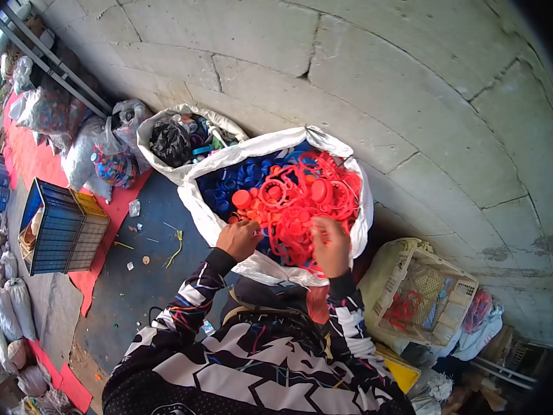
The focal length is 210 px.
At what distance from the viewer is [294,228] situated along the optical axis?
56.0 cm

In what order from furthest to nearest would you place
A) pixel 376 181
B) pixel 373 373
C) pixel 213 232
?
pixel 376 181 → pixel 213 232 → pixel 373 373

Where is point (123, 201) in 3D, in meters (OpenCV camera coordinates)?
(-1.223, -0.047, 1.373)

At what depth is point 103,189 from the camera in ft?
4.257

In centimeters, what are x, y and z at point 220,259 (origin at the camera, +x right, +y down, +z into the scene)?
(-10.9, 10.3, 39.6)

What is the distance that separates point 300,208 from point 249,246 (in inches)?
7.47

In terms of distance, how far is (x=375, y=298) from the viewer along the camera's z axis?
831 mm

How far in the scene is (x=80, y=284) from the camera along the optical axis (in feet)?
4.218

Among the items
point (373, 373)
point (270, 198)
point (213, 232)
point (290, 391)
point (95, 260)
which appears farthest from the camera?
point (95, 260)

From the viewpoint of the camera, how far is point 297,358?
0.281 m

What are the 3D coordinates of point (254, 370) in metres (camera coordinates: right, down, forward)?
(-0.024, 0.209, 0.212)

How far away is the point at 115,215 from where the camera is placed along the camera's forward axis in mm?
1378

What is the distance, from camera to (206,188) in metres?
0.580

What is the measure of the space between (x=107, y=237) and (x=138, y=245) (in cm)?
38.2

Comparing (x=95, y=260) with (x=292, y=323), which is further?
(x=95, y=260)

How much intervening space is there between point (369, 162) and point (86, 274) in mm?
2289

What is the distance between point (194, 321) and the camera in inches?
13.90

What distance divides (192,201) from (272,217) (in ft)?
0.754

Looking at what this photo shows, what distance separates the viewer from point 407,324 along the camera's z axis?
0.749 metres

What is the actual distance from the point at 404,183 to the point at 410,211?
200 mm

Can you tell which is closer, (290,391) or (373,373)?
(290,391)

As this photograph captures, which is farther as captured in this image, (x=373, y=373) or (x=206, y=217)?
(x=206, y=217)

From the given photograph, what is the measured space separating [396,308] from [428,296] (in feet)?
0.681
